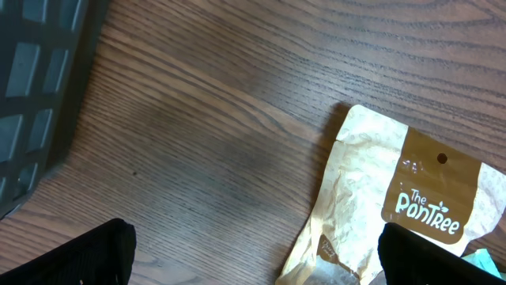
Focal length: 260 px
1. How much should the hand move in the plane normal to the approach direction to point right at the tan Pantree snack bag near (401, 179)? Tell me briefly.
Go 10.0 cm right and 2.5 cm down.
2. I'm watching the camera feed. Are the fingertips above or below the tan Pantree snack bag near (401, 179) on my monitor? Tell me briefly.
In the image, the fingertips are below the tan Pantree snack bag near (401, 179).
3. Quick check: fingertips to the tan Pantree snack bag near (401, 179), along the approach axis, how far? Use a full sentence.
The approach-axis offset between the TCP and the tan Pantree snack bag near (401, 179) is 7.3 cm.
